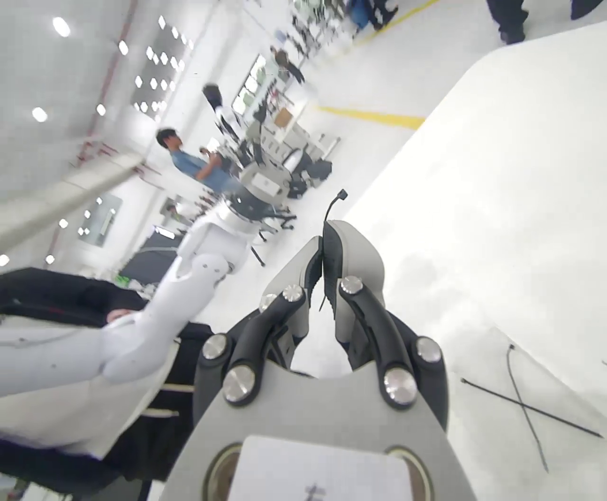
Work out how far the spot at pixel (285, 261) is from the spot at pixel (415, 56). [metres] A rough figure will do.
~2.60 metres
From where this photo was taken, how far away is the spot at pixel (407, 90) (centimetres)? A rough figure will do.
~206 centimetres
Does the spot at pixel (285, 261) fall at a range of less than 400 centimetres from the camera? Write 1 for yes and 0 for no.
1
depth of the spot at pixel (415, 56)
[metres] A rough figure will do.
~2.24 metres
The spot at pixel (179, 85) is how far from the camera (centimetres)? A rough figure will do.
~534 centimetres
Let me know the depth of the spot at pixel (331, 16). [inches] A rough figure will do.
~183 inches
